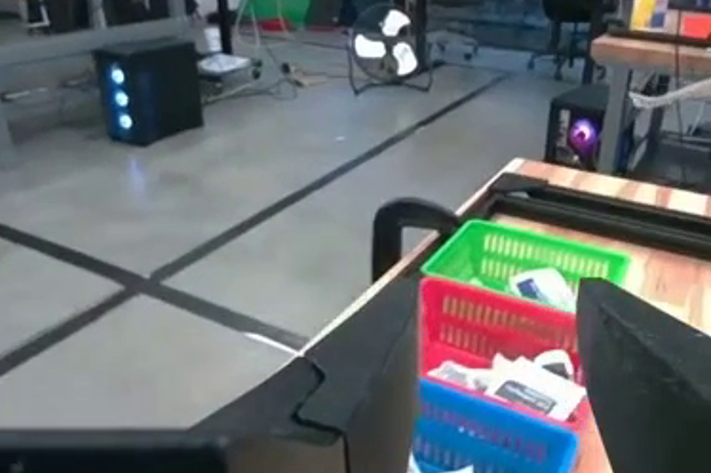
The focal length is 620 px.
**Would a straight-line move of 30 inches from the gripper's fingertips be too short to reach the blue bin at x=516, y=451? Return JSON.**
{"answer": false}

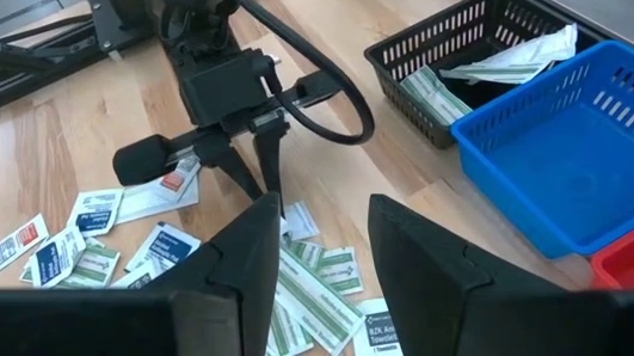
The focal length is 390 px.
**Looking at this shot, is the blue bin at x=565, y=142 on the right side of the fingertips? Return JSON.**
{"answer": true}

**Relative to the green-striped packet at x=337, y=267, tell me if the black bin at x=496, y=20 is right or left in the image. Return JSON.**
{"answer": "right"}

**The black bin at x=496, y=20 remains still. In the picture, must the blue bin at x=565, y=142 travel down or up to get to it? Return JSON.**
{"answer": "up"}

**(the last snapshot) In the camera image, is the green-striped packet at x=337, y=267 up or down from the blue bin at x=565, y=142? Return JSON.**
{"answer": "down"}

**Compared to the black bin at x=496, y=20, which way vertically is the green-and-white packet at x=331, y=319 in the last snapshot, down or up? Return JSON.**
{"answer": "down"}

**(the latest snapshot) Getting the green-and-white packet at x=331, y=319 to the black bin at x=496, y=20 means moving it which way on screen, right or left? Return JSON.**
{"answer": "right"}

